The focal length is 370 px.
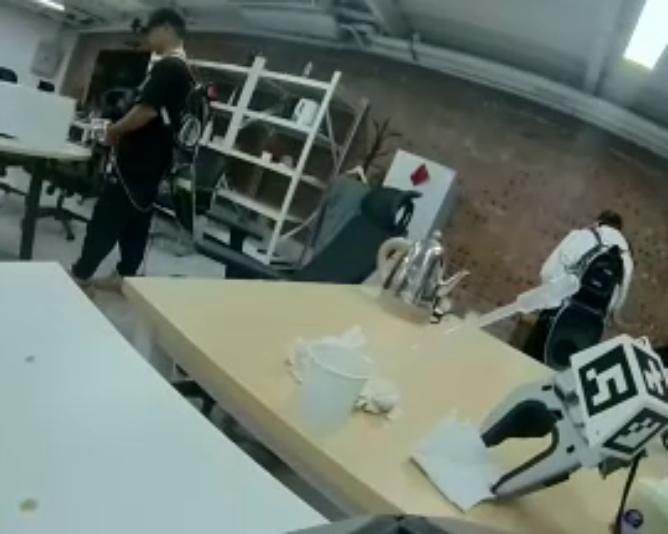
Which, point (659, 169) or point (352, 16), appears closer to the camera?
point (659, 169)

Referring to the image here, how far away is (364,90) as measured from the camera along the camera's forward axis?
155.90 inches

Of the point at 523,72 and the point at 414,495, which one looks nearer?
the point at 414,495

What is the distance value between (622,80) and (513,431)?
353.3 cm

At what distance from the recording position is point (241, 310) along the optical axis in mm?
576

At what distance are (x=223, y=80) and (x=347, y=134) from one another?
165.3 cm

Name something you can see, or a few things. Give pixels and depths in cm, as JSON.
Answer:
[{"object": "brick wall", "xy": [555, 179], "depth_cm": 310.4}]

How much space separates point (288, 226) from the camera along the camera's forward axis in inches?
153.51

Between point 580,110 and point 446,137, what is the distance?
126.4 cm

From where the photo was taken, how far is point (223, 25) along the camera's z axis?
4.541 m

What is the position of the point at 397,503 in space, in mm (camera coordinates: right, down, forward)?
(50, 202, 276)

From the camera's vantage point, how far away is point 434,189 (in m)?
2.972

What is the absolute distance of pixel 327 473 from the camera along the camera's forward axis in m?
0.310

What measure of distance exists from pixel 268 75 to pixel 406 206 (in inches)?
121.87

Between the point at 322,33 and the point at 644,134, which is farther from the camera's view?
the point at 322,33

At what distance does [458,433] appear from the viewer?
377 millimetres

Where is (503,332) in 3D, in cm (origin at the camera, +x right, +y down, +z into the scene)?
(151.6, 56.1, 309.7)

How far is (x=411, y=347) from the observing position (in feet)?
2.268
